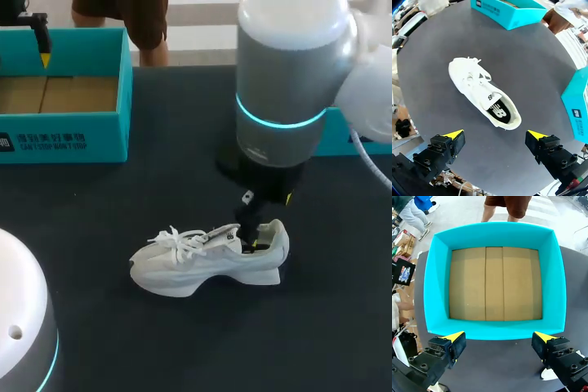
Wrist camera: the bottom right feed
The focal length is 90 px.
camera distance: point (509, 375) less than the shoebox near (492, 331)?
Nope.
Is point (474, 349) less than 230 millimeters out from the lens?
Nope.
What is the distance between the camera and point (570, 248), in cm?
Its depth is about 100.9 centimeters.
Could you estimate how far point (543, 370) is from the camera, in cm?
Maybe 30.2 centimeters.
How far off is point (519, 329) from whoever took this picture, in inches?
Point (519, 329) sits about 9.2 inches away.
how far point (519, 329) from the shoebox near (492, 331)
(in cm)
It's about 7.4 centimeters.
